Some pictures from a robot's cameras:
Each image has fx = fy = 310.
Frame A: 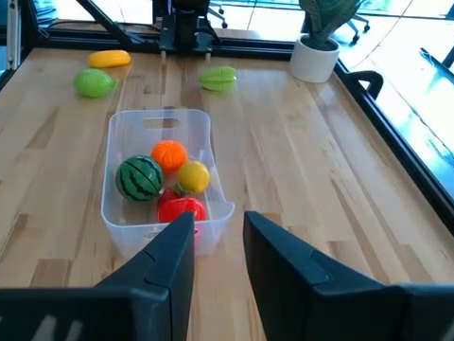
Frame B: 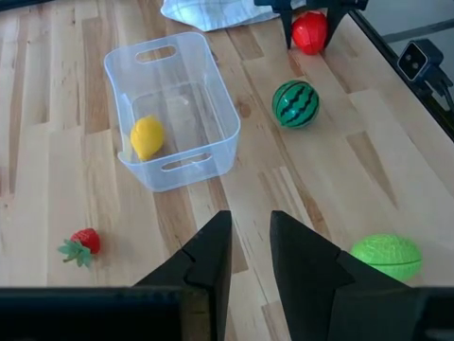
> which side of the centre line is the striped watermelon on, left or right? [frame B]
right
